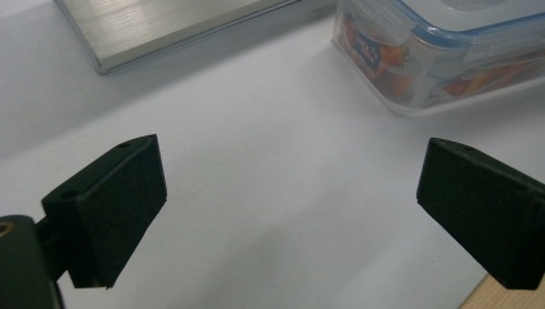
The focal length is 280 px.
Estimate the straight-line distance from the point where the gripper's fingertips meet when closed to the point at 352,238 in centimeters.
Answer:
6.8

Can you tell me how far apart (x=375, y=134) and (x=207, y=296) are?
0.477ft

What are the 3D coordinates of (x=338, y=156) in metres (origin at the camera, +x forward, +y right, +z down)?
(0.183, 0.043, 0.001)

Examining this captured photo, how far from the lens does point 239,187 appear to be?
168 millimetres

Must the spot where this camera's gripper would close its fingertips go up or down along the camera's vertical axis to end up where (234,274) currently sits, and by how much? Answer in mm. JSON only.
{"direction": "down", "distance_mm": 58}

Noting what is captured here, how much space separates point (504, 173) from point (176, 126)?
179 millimetres

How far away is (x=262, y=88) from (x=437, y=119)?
0.133 metres

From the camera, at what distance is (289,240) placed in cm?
15.0

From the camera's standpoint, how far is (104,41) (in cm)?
22.8

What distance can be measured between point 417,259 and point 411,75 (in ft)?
0.361

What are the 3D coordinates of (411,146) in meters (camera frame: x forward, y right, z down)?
(0.189, 0.095, -0.006)

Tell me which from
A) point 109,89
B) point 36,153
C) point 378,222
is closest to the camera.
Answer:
point 378,222

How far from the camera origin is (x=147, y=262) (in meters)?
0.141

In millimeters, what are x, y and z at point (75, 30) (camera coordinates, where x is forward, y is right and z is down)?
(242, -172, -109)

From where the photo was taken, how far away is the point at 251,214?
158 millimetres

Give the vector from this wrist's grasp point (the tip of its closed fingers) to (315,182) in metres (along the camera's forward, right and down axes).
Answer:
(0.060, 0.016, 0.015)

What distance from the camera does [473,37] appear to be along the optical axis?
148mm

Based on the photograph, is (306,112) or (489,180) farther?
(306,112)

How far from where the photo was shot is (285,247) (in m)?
0.147

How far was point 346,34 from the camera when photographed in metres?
0.231

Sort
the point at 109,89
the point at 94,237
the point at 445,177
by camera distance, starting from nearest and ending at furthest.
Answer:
the point at 94,237 → the point at 445,177 → the point at 109,89

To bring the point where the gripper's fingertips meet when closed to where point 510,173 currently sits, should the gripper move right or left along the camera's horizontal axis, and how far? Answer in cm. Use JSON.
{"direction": "right", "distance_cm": 4.9}

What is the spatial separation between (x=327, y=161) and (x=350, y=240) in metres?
0.052

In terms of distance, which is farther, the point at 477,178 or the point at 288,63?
the point at 288,63

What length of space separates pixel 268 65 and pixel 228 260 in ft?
0.529

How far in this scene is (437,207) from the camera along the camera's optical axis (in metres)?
0.088

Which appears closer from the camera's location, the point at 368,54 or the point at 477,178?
the point at 477,178
